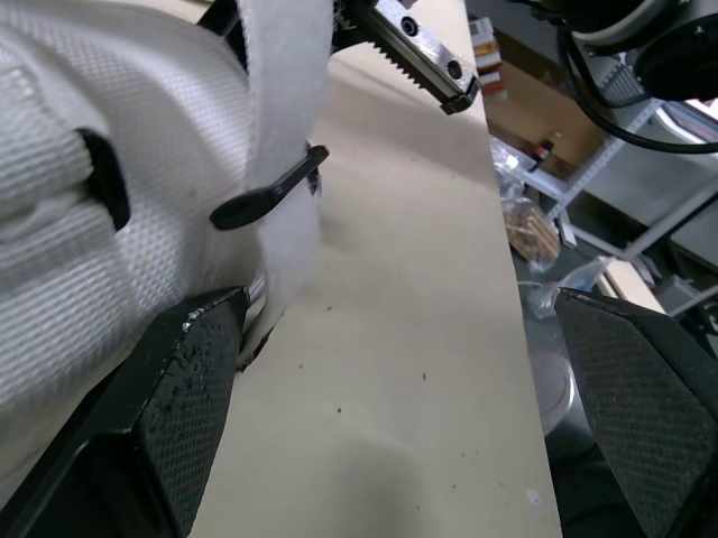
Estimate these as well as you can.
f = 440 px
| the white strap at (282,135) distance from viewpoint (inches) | 3.3 |
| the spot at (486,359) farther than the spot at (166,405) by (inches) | 4.1 |
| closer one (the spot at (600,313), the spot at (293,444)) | spot at (600,313) |
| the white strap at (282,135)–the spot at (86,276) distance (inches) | 1.6 |
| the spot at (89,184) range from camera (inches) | 2.5 |
